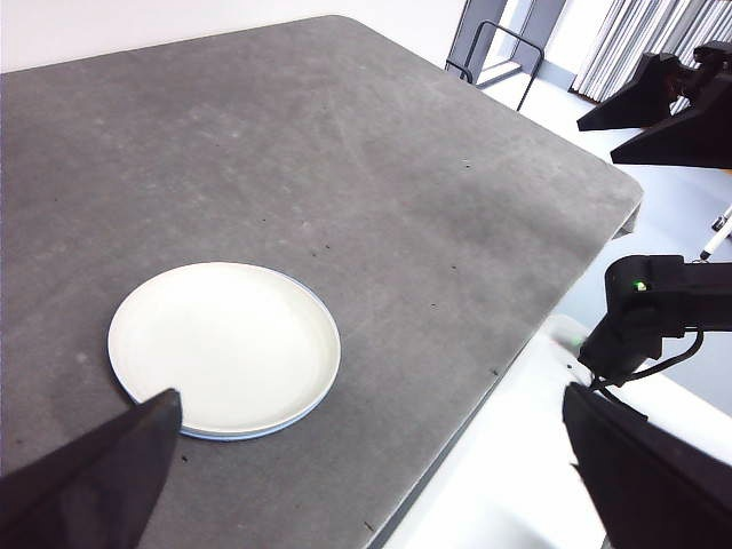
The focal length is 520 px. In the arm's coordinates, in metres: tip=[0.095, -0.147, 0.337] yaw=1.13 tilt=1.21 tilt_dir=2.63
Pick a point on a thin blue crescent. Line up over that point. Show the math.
Thin blue crescent: at (243, 436)
Going straight down, the gripper lands: below the image
Gap right in the image ≈ -0.055 m
Gap up in the image ≈ 0.169 m
Image right, in the arm's axes = (cos(yaw), sin(yaw)) = (cos(1.13), sin(1.13)) = (0.427, 0.904)
Image up, in the arm's axes = (-sin(yaw), cos(yaw)) = (-0.904, 0.427)
Move = gap right × image right + gap up × image up = -0.055 × (0.427, 0.904) + 0.169 × (-0.904, 0.427) = (-0.176, 0.022) m
New position = tip + move = (0.095, -0.147) + (-0.176, 0.022) = (-0.081, -0.125) m
Distance to move = √((-0.176)² + 0.022²) = 0.177 m
Lined up to begin with (within 0.02 m)? 0.177 ≥ 0.02, so no
